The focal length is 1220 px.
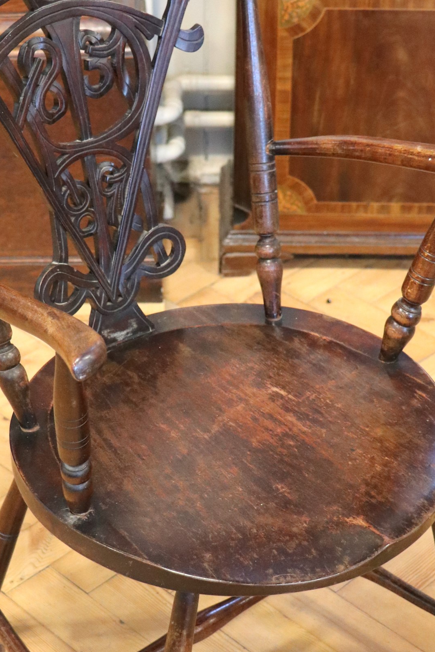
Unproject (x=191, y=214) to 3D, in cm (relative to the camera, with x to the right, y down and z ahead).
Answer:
(-7, -28, 304)

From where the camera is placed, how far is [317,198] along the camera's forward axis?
8.99 ft

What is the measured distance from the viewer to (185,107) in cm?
305

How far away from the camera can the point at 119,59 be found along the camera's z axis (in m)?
1.63

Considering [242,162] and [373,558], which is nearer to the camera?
[373,558]

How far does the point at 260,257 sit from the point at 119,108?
2.60ft

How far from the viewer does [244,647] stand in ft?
6.36

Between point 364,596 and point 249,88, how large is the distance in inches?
34.2

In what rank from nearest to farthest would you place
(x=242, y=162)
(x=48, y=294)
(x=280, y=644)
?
(x=48, y=294), (x=280, y=644), (x=242, y=162)

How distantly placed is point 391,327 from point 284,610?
60 cm

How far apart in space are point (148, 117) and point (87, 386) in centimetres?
37

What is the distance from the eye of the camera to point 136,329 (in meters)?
1.74

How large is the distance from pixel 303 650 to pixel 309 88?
1221 millimetres

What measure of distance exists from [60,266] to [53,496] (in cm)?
31

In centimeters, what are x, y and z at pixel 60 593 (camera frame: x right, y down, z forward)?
(-26, 45, 203)

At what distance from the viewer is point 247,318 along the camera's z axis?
178 cm

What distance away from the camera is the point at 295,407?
5.25 ft

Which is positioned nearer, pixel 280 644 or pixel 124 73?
pixel 124 73

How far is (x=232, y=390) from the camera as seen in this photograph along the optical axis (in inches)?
64.3

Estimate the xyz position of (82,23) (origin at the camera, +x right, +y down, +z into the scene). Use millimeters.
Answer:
(-268, -602, 2437)

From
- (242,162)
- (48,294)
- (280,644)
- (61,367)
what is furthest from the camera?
(242,162)

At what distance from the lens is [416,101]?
261cm
